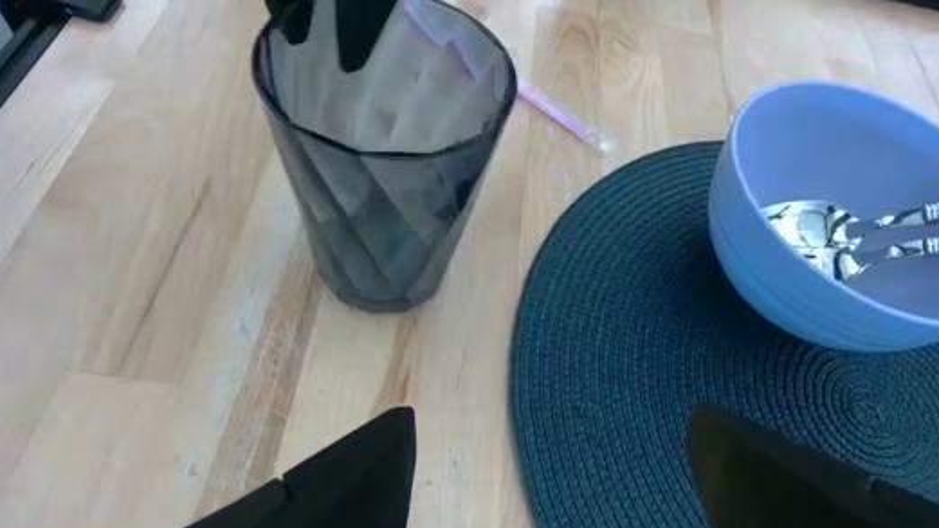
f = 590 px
The sideways correction needed to align the end effector with the light blue bowl located at x=815, y=298 is 0.13 meters to the right.
Along the tool axis, the light blue bowl located at x=815, y=298 sits beyond the tool tip by 0.14 meters.
